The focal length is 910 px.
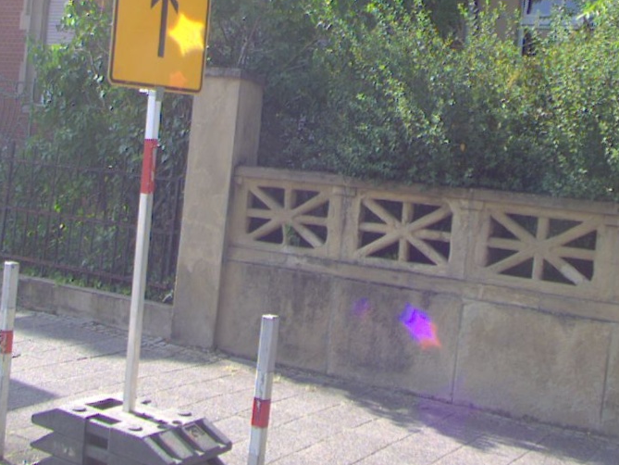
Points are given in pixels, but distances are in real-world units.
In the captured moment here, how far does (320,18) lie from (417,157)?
168 cm

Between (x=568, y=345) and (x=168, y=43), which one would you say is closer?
(x=168, y=43)

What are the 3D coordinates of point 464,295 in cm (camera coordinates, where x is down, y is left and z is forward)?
(39, -101, 606)

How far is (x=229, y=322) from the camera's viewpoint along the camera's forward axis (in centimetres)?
686

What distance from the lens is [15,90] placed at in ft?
43.3

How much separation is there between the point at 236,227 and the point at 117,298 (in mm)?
1216

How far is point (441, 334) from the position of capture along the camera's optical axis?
6.12 m

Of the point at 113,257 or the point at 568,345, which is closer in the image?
the point at 568,345

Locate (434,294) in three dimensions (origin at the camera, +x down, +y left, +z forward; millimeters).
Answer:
(386, -819, 6118)

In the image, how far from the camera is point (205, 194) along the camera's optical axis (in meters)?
6.89

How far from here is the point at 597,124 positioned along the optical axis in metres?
5.79

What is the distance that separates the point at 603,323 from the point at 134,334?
11.4 feet

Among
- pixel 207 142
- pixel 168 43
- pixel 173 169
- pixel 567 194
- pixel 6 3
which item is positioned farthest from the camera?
pixel 6 3

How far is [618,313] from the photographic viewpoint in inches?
222

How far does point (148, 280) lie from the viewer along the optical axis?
741cm

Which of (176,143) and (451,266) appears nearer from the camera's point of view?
(451,266)

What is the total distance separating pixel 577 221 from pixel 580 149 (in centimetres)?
43

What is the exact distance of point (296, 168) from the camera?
730 cm

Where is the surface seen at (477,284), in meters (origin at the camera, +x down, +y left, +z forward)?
(0.33, -1.08, 6.00)

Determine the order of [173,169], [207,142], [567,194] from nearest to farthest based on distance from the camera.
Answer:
[567,194] → [207,142] → [173,169]

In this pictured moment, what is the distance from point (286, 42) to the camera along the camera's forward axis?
7.55 metres

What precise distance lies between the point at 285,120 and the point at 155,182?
144 cm

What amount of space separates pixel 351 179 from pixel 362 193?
0.40 feet
